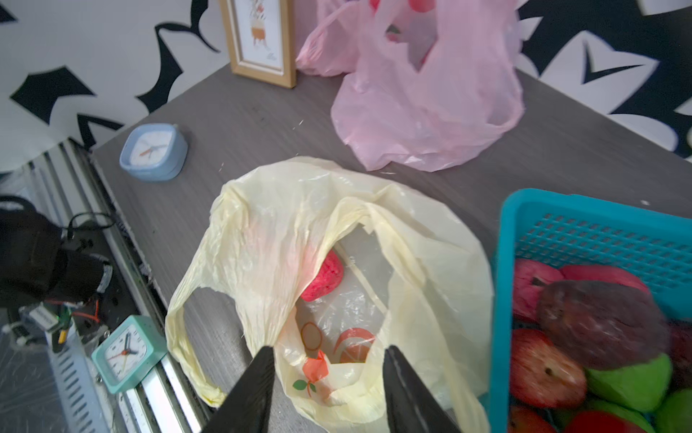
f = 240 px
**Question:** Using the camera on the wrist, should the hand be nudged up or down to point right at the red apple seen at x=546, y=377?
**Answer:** The gripper should go down.

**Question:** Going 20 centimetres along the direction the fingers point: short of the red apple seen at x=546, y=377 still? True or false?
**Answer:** False.

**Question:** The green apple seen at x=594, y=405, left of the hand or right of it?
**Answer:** The answer is right.

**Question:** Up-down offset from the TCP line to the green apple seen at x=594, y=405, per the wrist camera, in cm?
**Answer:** A correction of 14 centimetres down.

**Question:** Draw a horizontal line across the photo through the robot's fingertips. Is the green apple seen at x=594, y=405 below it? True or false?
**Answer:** True.

